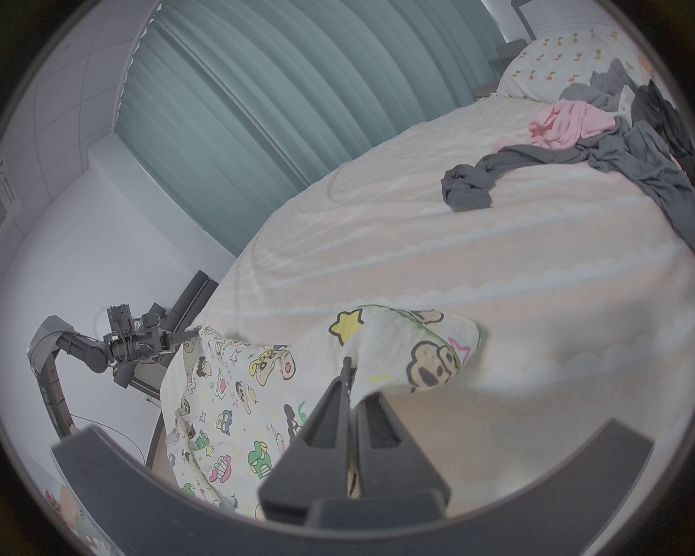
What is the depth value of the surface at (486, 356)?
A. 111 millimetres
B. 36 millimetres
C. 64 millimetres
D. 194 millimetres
A.
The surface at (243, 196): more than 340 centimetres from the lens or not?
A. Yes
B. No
B.
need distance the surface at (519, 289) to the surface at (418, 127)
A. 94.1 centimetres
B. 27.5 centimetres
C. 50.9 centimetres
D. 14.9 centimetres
A.
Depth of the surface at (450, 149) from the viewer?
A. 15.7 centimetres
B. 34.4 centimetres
B.
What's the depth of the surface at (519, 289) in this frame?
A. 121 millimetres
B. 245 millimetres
A.
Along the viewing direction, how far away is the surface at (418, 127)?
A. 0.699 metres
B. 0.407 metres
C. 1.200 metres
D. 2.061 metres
A.
